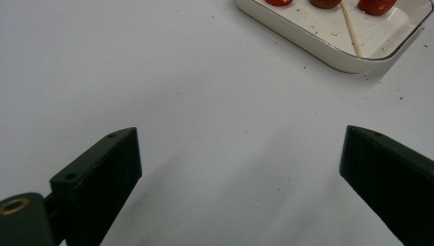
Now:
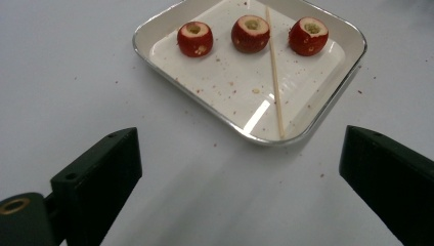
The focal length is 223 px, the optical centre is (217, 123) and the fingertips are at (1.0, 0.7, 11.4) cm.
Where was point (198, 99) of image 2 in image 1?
[288, 32]
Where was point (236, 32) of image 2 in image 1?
out of view
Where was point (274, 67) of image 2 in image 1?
[347, 19]
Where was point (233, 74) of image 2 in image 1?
[313, 21]
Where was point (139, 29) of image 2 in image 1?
out of view
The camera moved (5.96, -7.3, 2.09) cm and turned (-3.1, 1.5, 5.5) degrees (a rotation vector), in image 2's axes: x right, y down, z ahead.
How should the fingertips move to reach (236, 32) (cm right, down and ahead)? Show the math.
Match in image 1: out of view, so can't triangulate
Depth ≈ 17.7 cm
Right of the camera = (x − centre x) × depth / focal length = (236 − 217) × 17.7 / 223 = 1.5 cm
Down from the camera = (y − centre y) × depth / focal length = (32 − 123) × 17.7 / 223 = -7.2 cm
Offset = (right, down, depth) − fingertips = (1.5, -7.2, 17.7) − (1.0, 0.7, 11.4) = (0.5, -7.9, 6.3) cm
Is that point where the fingertips would close? no
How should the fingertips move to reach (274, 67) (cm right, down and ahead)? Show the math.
Match in image 1: (347, 19)
Lens distortion: small
Without the rotation = (347, 19) rotated by (3.1, -1.5, -5.5) degrees = (332, -6)
Disparity in y = -6 − 67 = -73 px
Pixels from centre = -6 − 123 = -129 px
Depth = (focal length × move down − pixels from centre × move ahead) / disparity = (223 × (-7.3) − (-129) × 2.09) / (-73) = (-1627.9 − (-269.61)) / (-73) = -1358.29 / (-73) = 18.6 cm
Right of the camera = (x − centre x) × depth / focal length = (274 − 217) × 18.6 / 223 = 4.8 cm
Down from the camera = (y − centre y) × depth / focal length = (67 − 123) × 18.6 / 223 = -4.7 cm
Offset = (right, down, depth) − fingertips = (4.8, -4.7, 18.6) − (1.0, 0.7, 11.4) = (3.8, -5.4, 7.2) cm
Is that point where the fingertips would close? no
